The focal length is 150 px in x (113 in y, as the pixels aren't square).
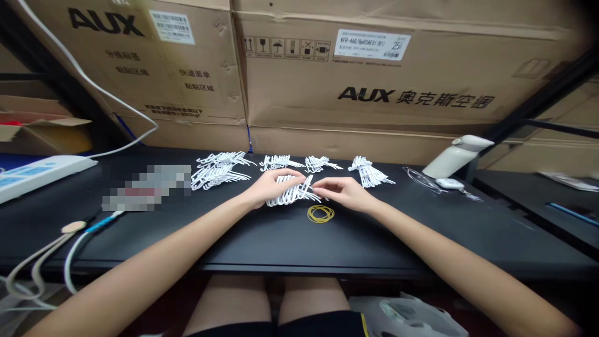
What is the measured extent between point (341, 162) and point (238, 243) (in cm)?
40.4

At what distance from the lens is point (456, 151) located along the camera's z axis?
419 millimetres

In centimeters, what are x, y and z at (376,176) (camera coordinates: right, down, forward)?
(20.1, 2.5, 38.0)

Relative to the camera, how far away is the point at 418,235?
0.718 ft

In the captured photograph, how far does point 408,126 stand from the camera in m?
0.443

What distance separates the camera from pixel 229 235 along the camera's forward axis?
0.268m

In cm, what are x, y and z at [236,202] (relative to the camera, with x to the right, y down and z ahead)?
(-9.8, 6.9, 23.0)

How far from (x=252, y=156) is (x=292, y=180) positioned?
1.068ft

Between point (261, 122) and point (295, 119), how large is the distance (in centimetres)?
10.0

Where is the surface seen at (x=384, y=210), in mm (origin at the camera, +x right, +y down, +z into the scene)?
(143, 91, 245)

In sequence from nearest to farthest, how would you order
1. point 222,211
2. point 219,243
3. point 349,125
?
point 222,211 < point 219,243 < point 349,125

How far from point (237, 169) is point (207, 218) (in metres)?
0.233

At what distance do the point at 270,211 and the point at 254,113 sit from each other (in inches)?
13.65

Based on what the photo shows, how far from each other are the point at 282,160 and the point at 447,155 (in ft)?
1.614

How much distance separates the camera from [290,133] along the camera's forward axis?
0.460 metres

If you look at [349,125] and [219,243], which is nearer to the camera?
[219,243]

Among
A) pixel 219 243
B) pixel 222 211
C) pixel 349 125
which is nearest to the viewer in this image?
pixel 222 211

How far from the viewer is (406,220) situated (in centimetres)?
23.5

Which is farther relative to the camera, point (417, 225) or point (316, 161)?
point (316, 161)

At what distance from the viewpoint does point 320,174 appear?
43.1 centimetres

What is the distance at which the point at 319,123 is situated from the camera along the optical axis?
0.433 m

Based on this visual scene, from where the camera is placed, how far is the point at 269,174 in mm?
283

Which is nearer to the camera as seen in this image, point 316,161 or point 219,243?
point 219,243
